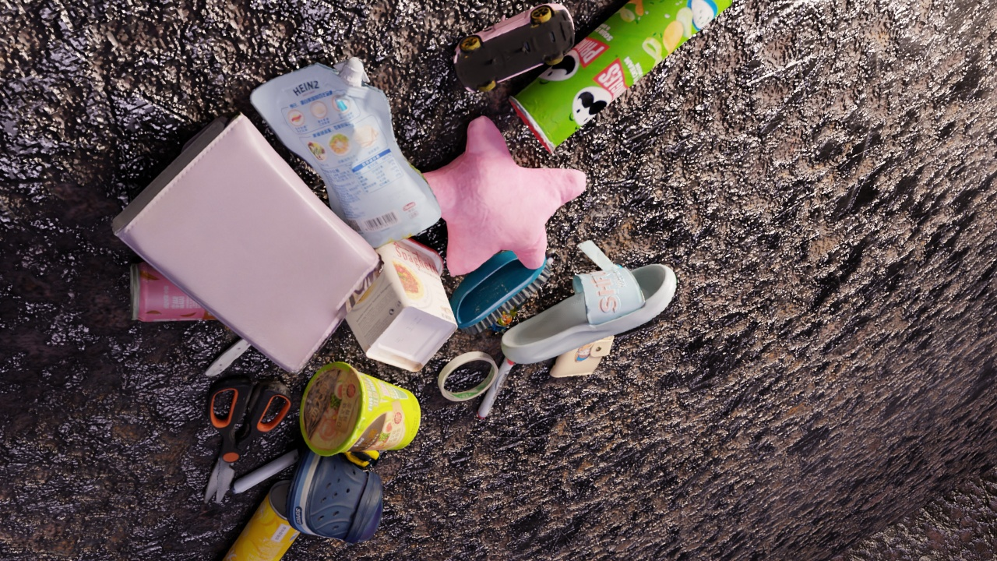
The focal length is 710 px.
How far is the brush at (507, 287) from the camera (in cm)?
87.2
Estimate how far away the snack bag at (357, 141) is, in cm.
67.7
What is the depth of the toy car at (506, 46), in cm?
68.7
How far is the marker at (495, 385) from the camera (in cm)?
103.1
